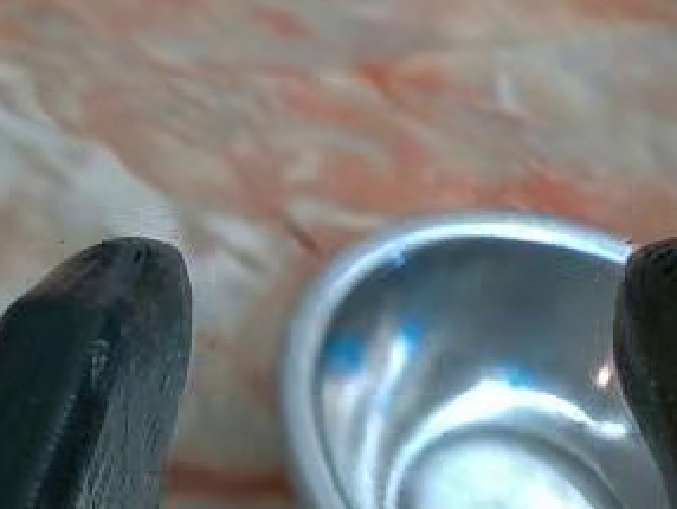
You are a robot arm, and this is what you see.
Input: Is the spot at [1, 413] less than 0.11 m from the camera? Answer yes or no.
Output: Yes
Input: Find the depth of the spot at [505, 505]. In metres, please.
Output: Roughly 0.216 m
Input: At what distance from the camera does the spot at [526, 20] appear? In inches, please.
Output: Roughly 16.7 in
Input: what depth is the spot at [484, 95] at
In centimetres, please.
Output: Roughly 36.4 cm
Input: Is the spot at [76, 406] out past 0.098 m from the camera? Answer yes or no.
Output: No
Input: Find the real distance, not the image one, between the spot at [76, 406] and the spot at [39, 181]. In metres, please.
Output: Roughly 0.215 m
